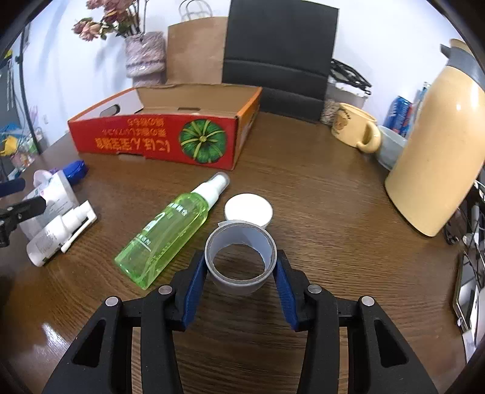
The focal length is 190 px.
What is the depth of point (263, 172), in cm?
22.9
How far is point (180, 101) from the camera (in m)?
0.374
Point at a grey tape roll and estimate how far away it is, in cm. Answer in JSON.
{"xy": [241, 258], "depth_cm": 14.6}
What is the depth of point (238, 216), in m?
0.155
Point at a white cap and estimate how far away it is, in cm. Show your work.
Location: (249, 209)
Endpoints: (225, 203), (273, 214)
Size in the image = √((273 − 225)² + (214 − 203)²) = 49 px
Physical size ≈ 4.2 cm
Depth = focal length × physical size / size in the image = 190 × 4.2 / 49 = 16.3 cm
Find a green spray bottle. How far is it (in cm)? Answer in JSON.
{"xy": [170, 233], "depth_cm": 12.5}
